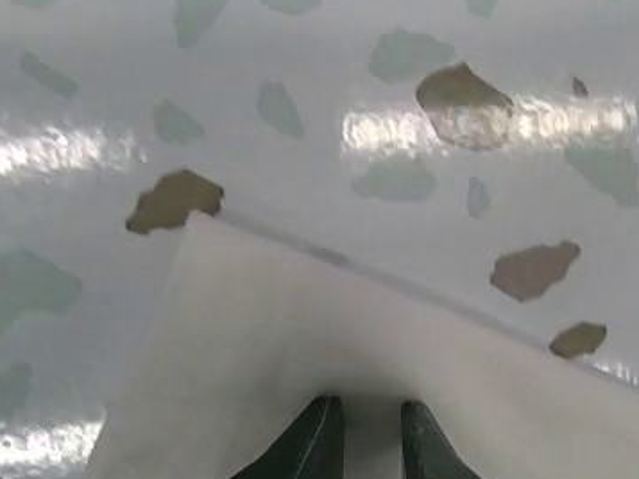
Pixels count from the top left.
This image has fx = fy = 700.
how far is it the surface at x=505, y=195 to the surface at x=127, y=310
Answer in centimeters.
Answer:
Roughly 8.2 centimeters in a straight line.
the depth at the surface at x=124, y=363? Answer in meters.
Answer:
Looks like 0.148 meters.
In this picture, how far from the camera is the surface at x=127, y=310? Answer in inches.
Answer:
About 5.8 inches.
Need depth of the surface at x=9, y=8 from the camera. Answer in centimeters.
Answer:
It's roughly 13.7 centimeters from the lens.
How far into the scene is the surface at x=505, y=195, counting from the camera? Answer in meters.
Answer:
Approximately 0.148 meters.
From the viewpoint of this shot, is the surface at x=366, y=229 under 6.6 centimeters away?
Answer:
no
